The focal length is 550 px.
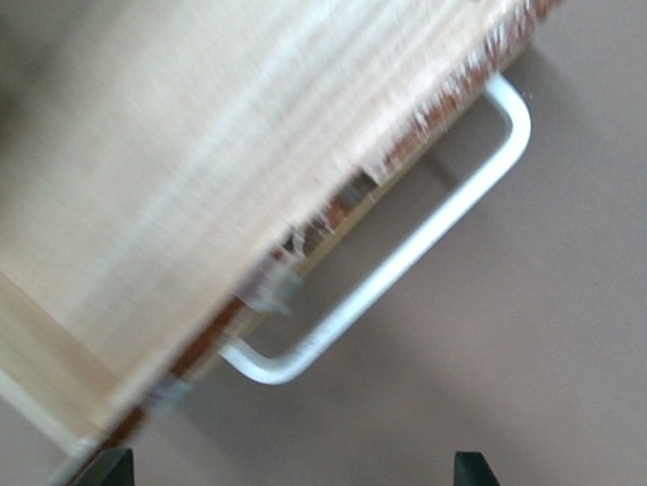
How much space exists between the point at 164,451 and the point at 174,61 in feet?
0.999

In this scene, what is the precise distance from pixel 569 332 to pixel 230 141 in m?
0.261

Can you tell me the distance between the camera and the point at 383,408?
1.294ft

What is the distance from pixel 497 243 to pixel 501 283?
0.090 feet

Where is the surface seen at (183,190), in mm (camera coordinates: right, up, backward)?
(-69, 26, -270)

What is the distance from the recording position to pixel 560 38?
34.4 cm

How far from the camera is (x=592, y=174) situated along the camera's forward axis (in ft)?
1.156

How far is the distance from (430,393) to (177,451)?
0.203 meters

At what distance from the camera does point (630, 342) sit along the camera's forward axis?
14.28 inches

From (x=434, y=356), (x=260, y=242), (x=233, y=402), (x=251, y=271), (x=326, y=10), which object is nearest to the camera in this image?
(x=251, y=271)

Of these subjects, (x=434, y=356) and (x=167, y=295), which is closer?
(x=167, y=295)

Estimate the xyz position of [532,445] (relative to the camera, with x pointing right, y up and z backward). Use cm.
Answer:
(15.0, -14.5, -38.2)

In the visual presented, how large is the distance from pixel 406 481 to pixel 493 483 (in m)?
0.300

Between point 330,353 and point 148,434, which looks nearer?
point 330,353

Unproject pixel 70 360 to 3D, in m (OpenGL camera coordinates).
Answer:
(-0.127, -0.059, -0.271)

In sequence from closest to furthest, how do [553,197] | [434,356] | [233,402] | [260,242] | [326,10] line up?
[326,10]
[260,242]
[553,197]
[434,356]
[233,402]

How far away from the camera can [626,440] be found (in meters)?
0.372

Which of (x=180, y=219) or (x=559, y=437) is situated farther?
(x=559, y=437)

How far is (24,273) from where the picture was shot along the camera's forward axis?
28.5 centimetres

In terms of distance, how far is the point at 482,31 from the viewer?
18.2cm

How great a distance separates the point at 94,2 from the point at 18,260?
135mm

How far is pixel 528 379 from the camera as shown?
0.376 meters

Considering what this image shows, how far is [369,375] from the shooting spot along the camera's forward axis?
1.287 ft
